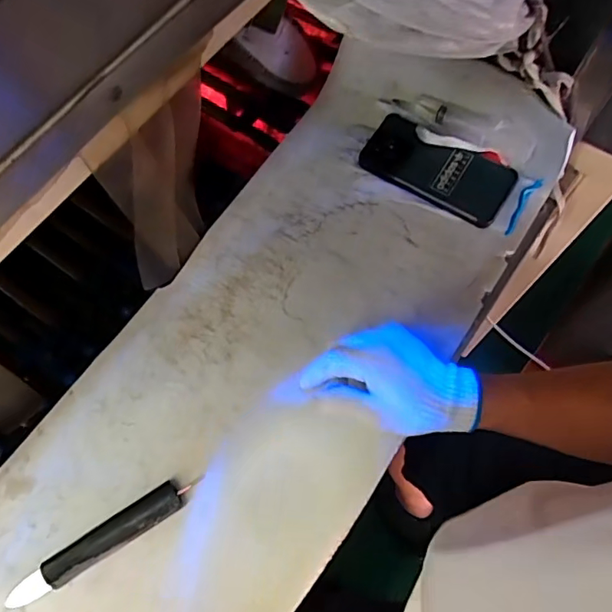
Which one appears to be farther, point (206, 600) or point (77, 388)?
point (77, 388)

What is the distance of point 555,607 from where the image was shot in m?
0.248

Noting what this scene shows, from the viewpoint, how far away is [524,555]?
0.289 m

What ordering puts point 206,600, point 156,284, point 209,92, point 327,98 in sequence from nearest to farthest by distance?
point 206,600
point 156,284
point 327,98
point 209,92

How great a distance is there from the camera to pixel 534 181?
60.3cm

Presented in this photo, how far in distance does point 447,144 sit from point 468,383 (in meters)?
0.284

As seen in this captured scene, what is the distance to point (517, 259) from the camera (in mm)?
594

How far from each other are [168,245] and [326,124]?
0.820 ft

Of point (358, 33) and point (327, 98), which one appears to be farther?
point (327, 98)

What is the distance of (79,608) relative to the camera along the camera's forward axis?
0.441 metres

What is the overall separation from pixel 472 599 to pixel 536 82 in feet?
1.442

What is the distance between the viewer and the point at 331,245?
1.945 ft

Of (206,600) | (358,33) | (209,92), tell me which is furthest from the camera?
(209,92)

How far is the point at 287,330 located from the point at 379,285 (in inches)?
4.37

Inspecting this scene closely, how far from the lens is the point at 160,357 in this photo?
0.537m

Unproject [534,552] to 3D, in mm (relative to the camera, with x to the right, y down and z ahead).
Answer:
(124, 134, 284)

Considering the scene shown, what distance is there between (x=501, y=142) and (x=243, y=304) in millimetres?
335

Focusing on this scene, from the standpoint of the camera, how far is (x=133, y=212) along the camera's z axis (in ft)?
1.568

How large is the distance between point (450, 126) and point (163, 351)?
407 mm

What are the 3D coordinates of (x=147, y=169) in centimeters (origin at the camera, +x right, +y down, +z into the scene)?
(-13.6, -11.5, 44.7)

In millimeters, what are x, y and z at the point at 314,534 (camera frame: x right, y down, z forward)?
(7, 213, 479)

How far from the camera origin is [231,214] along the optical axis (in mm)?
600

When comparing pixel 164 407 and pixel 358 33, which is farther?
pixel 164 407
